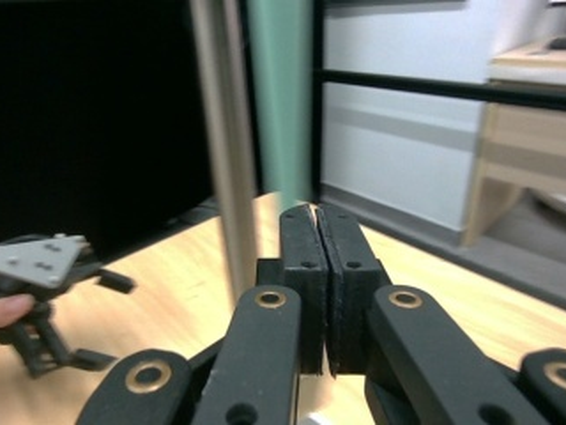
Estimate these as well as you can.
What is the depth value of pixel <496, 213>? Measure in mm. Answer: 1672 millimetres
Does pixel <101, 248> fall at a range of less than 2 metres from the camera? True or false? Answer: true
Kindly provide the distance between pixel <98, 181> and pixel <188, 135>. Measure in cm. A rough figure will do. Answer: 35 centimetres
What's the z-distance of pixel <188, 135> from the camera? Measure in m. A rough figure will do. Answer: 1.36 metres
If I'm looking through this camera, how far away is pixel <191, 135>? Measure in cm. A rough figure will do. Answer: 137 centimetres
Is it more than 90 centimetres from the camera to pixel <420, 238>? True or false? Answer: true
